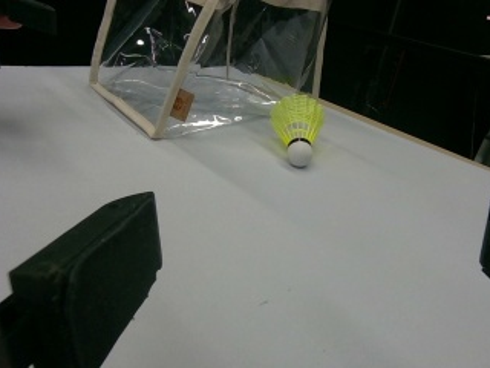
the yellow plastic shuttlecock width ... 0.050 m
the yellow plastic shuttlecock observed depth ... 0.369 m
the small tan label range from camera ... 0.350 m
